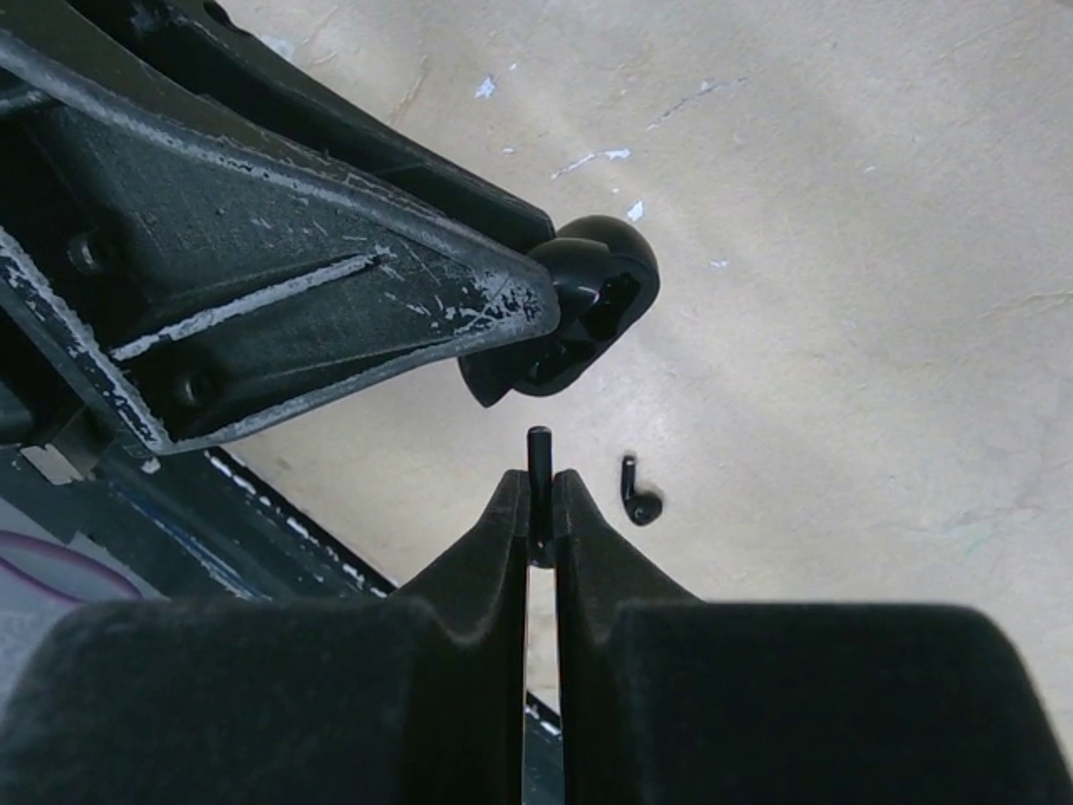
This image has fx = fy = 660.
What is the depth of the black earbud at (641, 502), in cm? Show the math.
Real span ≈ 2.6 cm
Opposite edges: (622, 472), (652, 520)
Span in pixels = sqrt((652 - 622)^2 + (520 - 472)^2) = 57 px
Distance from the camera = focal length * real span / span in pixels = 660 * 2.6 / 57 = 30.1 cm
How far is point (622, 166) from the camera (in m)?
0.24
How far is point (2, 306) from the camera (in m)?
0.11
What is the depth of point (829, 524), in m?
0.29
